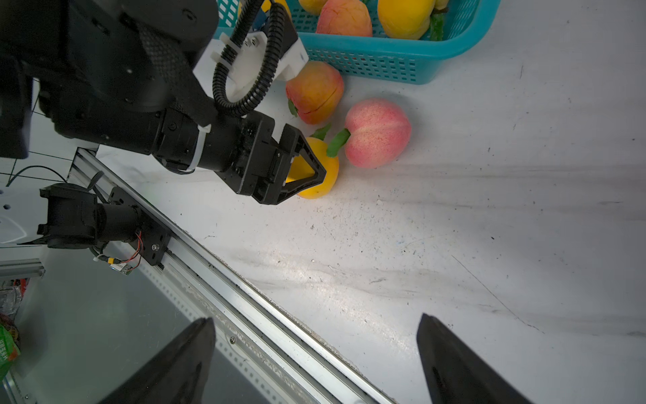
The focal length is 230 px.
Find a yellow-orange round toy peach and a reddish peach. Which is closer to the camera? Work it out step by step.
Yellow-orange round toy peach: at (315, 90), depth ≈ 27.2 cm
Reddish peach: at (378, 124), depth ≈ 23.4 cm
Compare the depths: 23.4 < 27.2
Closer: reddish peach
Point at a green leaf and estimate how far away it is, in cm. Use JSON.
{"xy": [342, 136], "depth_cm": 25.1}
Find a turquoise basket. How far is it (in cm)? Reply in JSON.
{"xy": [382, 49], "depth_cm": 19.9}
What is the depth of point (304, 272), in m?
0.311
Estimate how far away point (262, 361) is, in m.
0.315
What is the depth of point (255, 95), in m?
0.156
